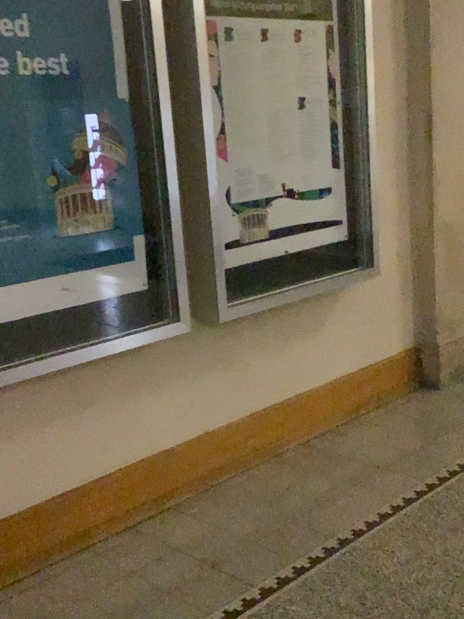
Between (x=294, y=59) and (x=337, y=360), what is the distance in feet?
4.82

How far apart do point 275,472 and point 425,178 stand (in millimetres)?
1779

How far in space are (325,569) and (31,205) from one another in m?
1.56

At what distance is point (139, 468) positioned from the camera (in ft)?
10.7

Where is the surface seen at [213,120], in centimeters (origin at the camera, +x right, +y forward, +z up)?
(-7, 324, 75)

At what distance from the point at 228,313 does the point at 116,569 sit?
42.4 inches

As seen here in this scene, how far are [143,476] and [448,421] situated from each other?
157 centimetres

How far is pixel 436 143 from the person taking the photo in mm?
4263

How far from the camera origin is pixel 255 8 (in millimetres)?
3353

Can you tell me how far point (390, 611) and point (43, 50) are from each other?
2.10m

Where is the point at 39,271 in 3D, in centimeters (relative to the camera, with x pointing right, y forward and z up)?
(-65, 279, 13)

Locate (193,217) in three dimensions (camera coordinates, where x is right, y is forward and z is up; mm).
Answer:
(-148, 3176, 359)

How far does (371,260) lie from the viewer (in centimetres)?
405

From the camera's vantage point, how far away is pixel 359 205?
3.94 meters

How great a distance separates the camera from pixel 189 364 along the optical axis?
342 centimetres

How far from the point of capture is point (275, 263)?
3.58m

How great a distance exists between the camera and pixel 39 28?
2686mm

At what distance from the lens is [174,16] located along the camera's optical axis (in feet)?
9.97
